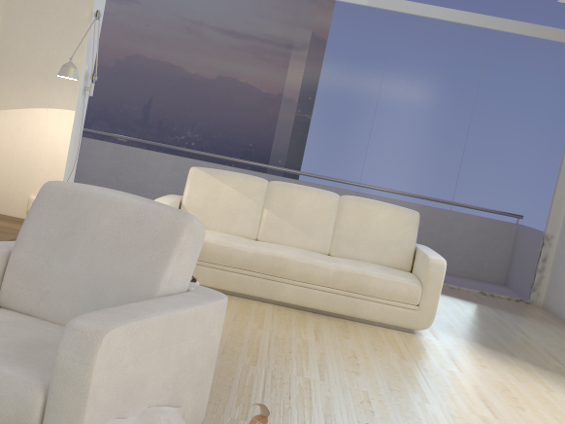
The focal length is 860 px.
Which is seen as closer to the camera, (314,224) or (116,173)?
(314,224)

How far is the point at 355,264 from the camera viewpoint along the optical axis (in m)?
6.43

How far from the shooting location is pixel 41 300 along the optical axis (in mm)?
2900

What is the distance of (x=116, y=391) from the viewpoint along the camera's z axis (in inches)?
91.8

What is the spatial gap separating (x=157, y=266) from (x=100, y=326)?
0.58 m

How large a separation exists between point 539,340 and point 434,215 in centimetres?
248

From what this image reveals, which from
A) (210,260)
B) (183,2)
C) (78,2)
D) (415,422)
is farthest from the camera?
(183,2)

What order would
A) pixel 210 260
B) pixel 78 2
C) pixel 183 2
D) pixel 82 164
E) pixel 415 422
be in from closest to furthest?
pixel 415 422 < pixel 210 260 < pixel 78 2 < pixel 82 164 < pixel 183 2

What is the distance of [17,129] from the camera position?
265 inches

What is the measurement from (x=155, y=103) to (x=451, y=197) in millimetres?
6636

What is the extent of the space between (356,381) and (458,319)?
9.88 ft

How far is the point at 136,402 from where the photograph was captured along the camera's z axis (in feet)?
8.06

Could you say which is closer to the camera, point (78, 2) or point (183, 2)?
point (78, 2)

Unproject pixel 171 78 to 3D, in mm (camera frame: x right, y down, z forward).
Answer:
(-1882, -2258, 14510)

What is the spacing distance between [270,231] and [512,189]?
3.61 meters

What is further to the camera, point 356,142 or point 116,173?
point 116,173

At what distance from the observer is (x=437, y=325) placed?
22.4 ft

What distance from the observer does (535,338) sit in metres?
7.17

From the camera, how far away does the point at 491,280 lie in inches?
369

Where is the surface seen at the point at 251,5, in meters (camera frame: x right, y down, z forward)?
(-0.55, -3.64, 15.27)

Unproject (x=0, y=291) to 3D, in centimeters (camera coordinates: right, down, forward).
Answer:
(-100, 28, 298)

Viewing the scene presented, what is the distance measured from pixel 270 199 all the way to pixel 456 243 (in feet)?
10.6

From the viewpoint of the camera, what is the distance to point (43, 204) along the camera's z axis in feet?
9.93
